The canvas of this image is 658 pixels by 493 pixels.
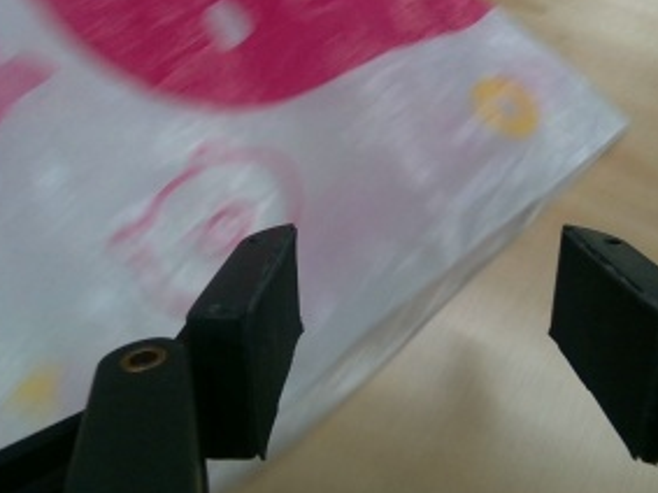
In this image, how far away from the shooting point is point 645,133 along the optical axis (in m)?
0.167

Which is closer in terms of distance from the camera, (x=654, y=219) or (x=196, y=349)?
(x=196, y=349)

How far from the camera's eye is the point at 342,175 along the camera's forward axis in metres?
0.168

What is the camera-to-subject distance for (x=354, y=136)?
17.3cm

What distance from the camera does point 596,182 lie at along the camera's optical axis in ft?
0.531

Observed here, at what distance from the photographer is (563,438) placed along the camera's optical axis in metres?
0.136

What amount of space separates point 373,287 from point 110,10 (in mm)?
147

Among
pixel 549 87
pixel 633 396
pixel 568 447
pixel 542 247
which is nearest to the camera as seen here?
pixel 633 396

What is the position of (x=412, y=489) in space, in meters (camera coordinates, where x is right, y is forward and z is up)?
(0.023, 0.134, -0.065)

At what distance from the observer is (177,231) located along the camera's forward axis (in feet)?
0.539

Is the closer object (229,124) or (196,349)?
(196,349)

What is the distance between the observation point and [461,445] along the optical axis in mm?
137

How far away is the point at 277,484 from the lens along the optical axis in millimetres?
137

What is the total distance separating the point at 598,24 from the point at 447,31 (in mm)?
61

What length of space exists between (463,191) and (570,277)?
0.078 metres

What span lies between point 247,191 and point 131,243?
0.039 m

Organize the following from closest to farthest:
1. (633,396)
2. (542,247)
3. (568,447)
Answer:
(633,396) < (568,447) < (542,247)

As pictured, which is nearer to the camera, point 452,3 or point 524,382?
point 524,382

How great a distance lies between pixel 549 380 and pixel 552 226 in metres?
0.049

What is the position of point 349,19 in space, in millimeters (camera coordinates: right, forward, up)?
(8, 192, 87)

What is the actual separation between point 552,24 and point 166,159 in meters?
0.152

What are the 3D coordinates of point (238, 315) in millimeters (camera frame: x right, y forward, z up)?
(-12, 71, -9)

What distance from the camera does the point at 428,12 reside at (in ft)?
0.628
